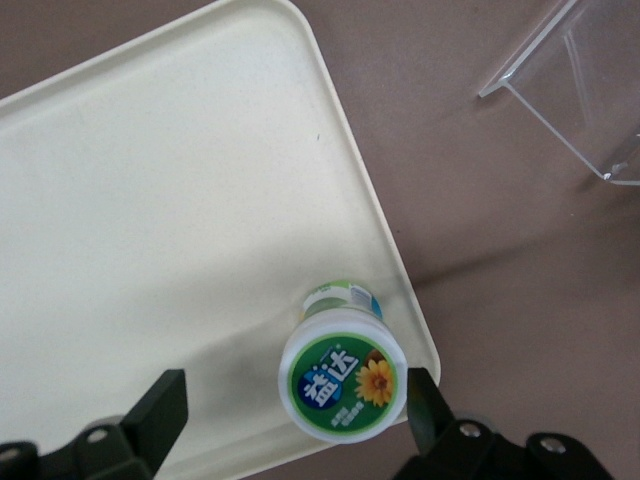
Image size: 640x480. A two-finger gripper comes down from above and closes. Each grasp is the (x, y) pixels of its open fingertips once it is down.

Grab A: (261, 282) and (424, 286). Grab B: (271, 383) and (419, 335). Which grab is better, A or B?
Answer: B

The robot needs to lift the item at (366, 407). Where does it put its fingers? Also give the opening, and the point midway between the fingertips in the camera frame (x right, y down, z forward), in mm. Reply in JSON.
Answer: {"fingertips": [[265, 356], [411, 355]], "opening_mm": 72, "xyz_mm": [7, 57, 191]}

